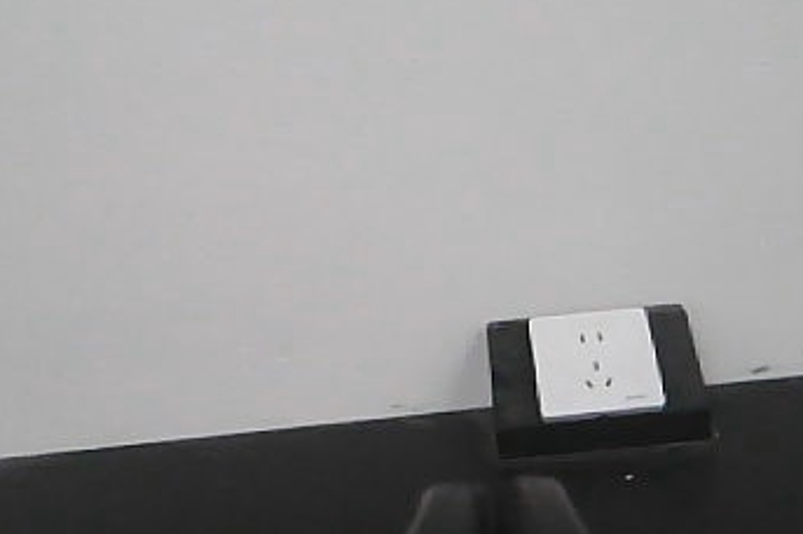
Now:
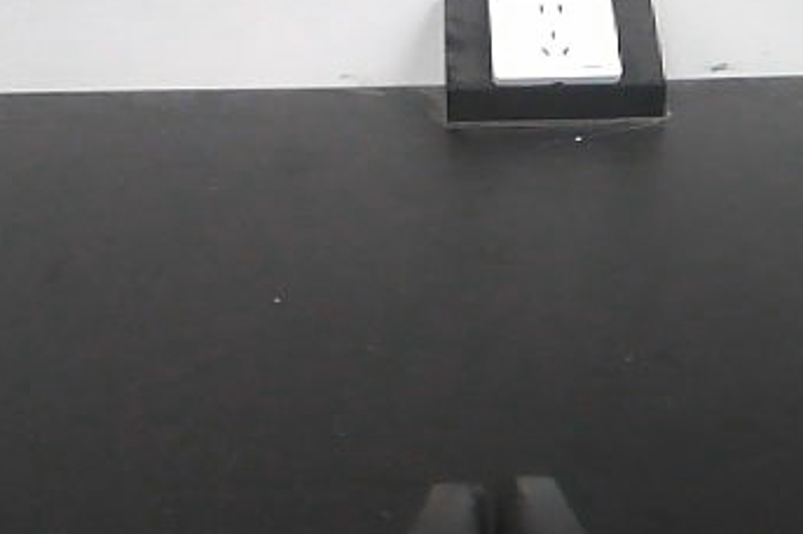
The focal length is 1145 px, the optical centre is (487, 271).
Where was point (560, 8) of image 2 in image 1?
[600, 335]
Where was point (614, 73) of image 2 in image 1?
[658, 402]
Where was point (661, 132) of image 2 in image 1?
[710, 456]
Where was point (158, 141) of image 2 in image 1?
[220, 510]
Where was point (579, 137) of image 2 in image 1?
[630, 472]
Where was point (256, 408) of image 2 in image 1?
out of view
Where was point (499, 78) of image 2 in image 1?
[547, 416]
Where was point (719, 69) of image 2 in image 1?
[761, 371]
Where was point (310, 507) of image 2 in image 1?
out of view
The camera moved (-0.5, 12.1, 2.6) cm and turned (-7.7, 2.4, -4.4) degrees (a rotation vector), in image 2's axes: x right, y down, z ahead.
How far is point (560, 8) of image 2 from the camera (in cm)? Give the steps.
In image 1: (600, 335)
Lens distortion: small
With the camera's turn undone = (600, 335) rotated by (7.7, -2.4, 4.4) degrees = (552, 188)
Parallax in y = 188 − 8 = 180 px
Pixels from centre = 188 − 271 = -83 px
Depth = (focal length × move down − pixels from centre × move ahead) ÷ parallax = (1145 × 12.1 − (-83) × 2.6) ÷ 180 = (13854.5 − (-215.8)) ÷ 180 = 14070.3 ÷ 180 = 78.2 cm
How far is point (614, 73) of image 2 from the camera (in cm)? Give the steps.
In image 1: (658, 402)
Lens distortion: small
With the camera's turn undone = (658, 402) rotated by (7.7, -2.4, 4.4) degrees = (604, 258)
Parallax in y = 258 − 73 = 185 px
Pixels from centre = 258 − 271 = -13 px
Depth = (focal length × move down − pixels from centre × move ahead) ÷ parallax = (1145 × 12.1 − (-13) × 2.6) ÷ 185 = (13854.5 − (-33.8)) ÷ 185 = 13888.3 ÷ 185 = 75.1 cm
